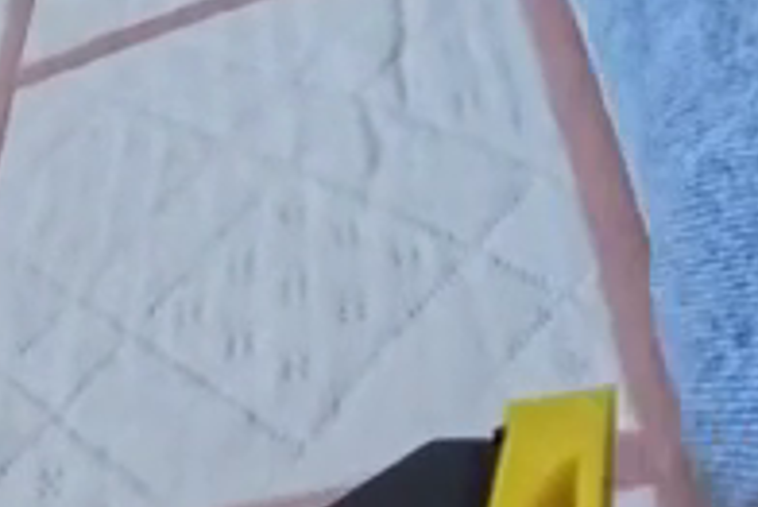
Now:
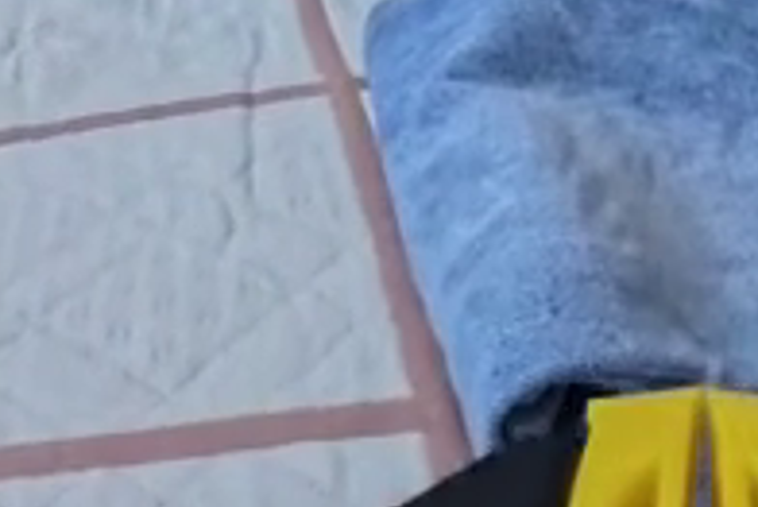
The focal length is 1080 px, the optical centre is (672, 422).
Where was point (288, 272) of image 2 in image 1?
[454, 223]
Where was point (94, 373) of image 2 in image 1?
[208, 410]
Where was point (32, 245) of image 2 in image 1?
[131, 209]
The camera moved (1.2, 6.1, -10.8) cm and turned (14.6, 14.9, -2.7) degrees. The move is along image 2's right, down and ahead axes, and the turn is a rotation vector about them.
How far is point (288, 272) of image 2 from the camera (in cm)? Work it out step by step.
Match in image 1: (454, 223)
Lens distortion: too large to triangulate
Depth ~ 34.2 cm
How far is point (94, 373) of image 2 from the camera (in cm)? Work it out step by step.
Match in image 1: (208, 410)
Lens distortion: too large to triangulate
Depth ~ 30.2 cm
